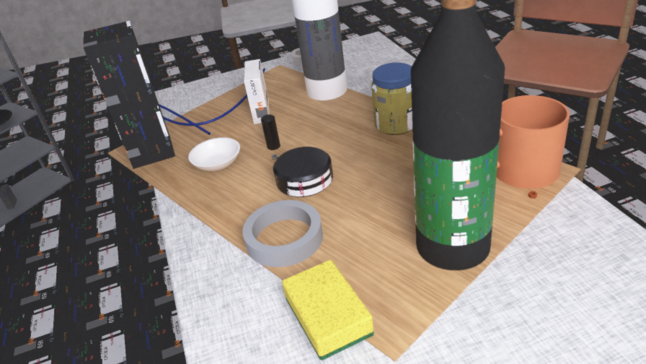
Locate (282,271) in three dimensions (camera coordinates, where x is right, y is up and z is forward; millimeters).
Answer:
(-49, -109, 658)

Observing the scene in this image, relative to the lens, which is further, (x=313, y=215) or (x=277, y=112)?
(x=277, y=112)

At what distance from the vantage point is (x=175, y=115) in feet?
3.362

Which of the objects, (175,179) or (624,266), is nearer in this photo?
(624,266)

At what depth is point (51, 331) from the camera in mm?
1827

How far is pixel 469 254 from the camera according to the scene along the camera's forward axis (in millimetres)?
611

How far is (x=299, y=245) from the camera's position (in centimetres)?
65.7

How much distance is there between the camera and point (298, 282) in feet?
1.964

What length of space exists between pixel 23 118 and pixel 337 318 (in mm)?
2220

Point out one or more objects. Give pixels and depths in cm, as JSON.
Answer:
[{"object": "cylinder", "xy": [270, 132], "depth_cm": 85.7}, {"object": "mug", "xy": [529, 146], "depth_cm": 68.5}, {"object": "jar", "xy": [392, 98], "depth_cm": 82.3}, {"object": "can", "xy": [303, 171], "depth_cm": 76.0}]

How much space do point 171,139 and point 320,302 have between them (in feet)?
1.639

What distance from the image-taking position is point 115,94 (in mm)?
811

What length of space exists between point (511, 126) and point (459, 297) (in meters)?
0.233

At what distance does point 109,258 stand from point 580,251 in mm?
1849

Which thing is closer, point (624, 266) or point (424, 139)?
point (424, 139)

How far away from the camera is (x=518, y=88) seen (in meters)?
2.722

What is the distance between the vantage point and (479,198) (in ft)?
1.857

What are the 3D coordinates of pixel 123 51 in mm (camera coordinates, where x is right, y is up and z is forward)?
(-287, 188, 783)
